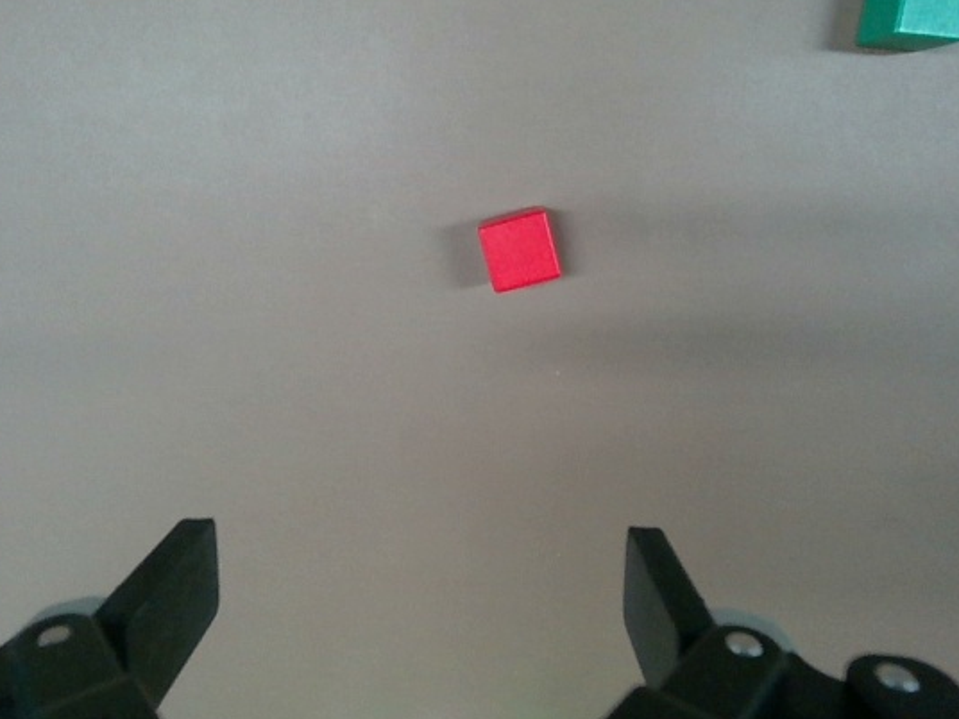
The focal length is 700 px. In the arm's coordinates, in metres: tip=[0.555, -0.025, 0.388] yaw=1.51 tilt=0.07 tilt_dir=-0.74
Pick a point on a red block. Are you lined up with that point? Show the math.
Red block: pixel (517, 240)
Where the gripper would land: (475, 312)
Error right in the picture ≈ 0.032 m
Error up in the picture ≈ 0.060 m
Picture right, in the arm's axes = (cos(yaw), sin(yaw)) = (cos(1.51), sin(1.51)) = (0.061, 0.998)
Picture up, in the arm's axes = (-sin(yaw), cos(yaw)) = (-0.998, 0.061)
Move = error right · picture right + error up · picture up = 0.032 · (0.061, 0.998) + 0.060 · (-0.998, 0.061) = (-0.058, 0.036) m
Target = tip + move = (0.555, -0.025) + (-0.058, 0.036) = (0.497, 0.011) m
Distance to move = √((-0.058)² + 0.036²) = 0.068 m
Lined up (within 0.02 m)? 0.068 ≥ 0.02, so no
